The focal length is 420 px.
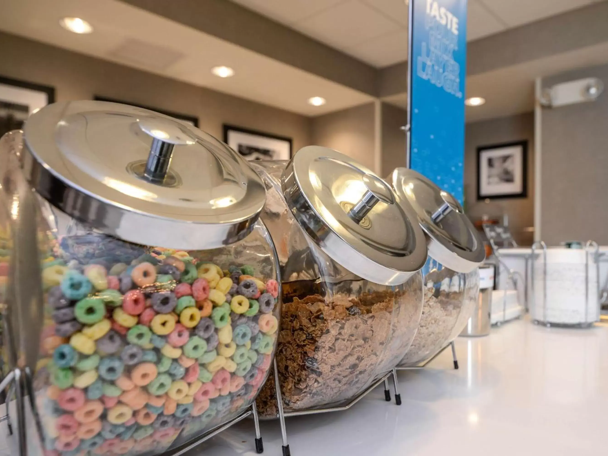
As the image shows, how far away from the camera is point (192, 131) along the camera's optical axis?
41cm

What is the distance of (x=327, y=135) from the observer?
14.0 feet

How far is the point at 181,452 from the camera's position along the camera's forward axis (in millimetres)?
345

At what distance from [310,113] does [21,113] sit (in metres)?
2.50

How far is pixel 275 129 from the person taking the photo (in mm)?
4044

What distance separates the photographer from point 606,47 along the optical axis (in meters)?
2.71

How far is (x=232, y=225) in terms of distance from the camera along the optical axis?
314 mm

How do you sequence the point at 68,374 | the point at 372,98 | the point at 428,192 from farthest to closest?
the point at 372,98 → the point at 428,192 → the point at 68,374

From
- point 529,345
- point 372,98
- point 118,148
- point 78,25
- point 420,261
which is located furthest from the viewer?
point 372,98

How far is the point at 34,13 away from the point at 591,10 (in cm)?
335

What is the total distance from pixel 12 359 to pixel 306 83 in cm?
335

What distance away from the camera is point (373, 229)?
46 cm

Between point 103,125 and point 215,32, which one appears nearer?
point 103,125

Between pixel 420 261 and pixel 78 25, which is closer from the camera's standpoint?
pixel 420 261

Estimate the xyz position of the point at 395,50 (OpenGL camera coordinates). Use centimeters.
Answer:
(74, 143, -337)

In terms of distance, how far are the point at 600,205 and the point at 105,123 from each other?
353 cm

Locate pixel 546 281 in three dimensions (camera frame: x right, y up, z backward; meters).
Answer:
(0.68, -0.15, -1.16)

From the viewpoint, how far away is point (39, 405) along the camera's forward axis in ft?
0.89

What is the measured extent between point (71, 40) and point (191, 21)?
0.77m

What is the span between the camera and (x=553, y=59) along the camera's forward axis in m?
2.90

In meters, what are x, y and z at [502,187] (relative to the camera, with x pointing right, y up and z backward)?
(2.03, 0.42, -4.25)

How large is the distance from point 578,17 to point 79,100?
11.1ft
